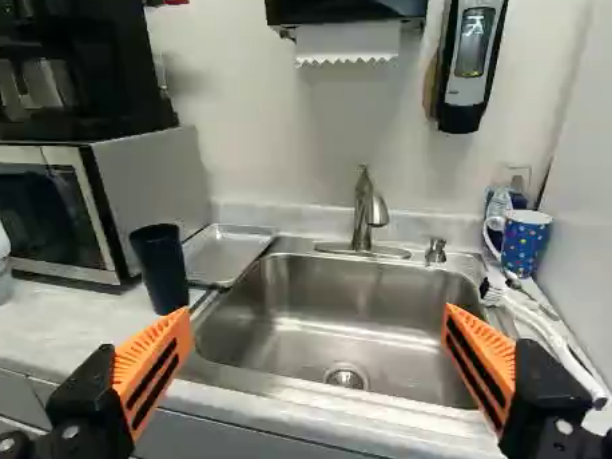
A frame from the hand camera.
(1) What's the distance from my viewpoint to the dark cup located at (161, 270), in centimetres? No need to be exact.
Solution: ~60 centimetres.
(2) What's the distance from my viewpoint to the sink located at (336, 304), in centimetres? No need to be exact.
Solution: ~89 centimetres.
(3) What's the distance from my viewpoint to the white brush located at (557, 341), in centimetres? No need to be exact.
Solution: ~53 centimetres.
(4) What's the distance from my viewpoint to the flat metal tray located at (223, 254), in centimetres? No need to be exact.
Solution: ~87 centimetres.
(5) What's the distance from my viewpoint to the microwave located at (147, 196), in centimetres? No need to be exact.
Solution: ~74 centimetres.
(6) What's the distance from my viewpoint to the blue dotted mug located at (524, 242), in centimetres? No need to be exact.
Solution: ~70 centimetres.
